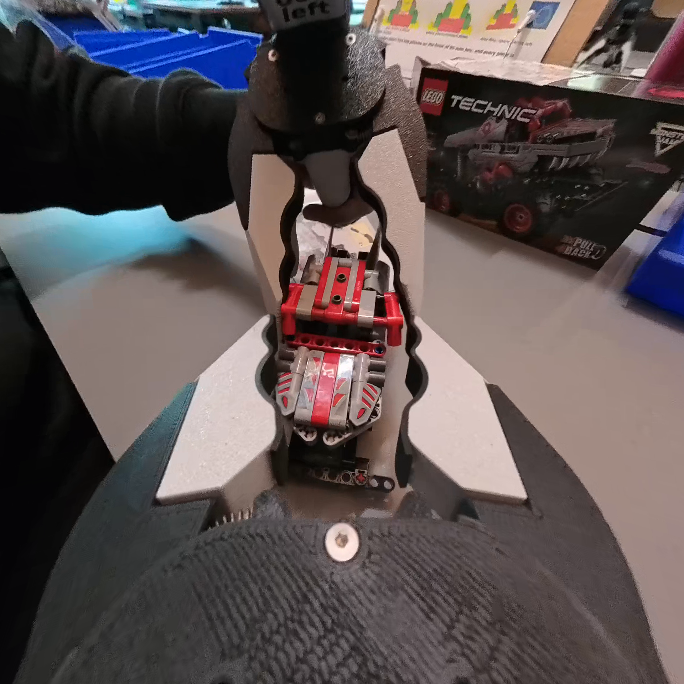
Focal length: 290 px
**Question:** Which one is farther, camera-wise: pixel (626,29) or pixel (625,408)?
[A] pixel (625,408) [B] pixel (626,29)
**Answer:** B

**Question:** How far would I have to move to get from pixel (567,431) to pixel (264,226) in a straight line?
[A] 426 millimeters [B] 76 millimeters [C] 135 millimeters [D] 240 millimeters
**Answer:** D

**Question:** What's the distance between pixel (648,206) and pixel (173,229)?
[A] 1779 millimeters [B] 502 millimeters [C] 765 millimeters [D] 1167 millimeters
**Answer:** B

**Question:** Between pixel (625,408) and pixel (232,135), what's the distance?
[A] 154 millimeters [B] 107 millimeters [C] 320 millimeters [D] 222 millimeters
**Answer:** C

**Question:** I want the one farther from the camera, pixel (232,135) or pixel (648,206).
[A] pixel (232,135) [B] pixel (648,206)
**Answer:** B

